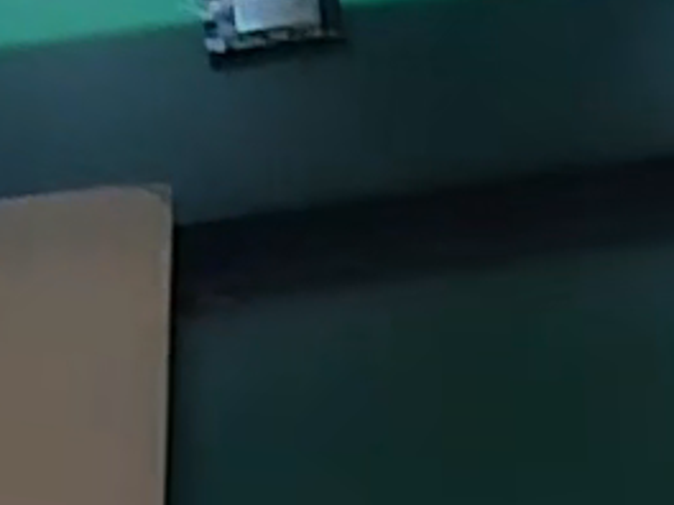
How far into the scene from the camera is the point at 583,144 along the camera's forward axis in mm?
721

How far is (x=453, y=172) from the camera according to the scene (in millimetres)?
699

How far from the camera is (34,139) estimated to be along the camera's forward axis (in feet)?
2.22

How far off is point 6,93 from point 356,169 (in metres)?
0.17

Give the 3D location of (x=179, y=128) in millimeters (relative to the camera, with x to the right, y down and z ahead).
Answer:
(-72, -57, 670)

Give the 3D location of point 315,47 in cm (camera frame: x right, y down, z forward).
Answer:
(-1.0, -9.7, 68.6)

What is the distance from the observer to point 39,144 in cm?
67.4

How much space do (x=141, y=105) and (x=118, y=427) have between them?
206mm

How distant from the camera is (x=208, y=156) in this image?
0.67m

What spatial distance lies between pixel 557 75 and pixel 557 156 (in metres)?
0.04

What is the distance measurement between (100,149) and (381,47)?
0.460 ft

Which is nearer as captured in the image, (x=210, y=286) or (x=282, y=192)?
(x=210, y=286)

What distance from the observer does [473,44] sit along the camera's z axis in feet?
2.31

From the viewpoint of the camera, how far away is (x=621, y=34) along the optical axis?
72.4cm

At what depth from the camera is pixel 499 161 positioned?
27.80 inches

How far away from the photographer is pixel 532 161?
0.71 metres

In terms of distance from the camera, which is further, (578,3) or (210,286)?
(578,3)

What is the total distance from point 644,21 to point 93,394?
35.9cm

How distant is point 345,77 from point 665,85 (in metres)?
0.17

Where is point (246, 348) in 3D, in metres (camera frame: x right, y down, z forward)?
(-0.034, 0.036, 0.548)
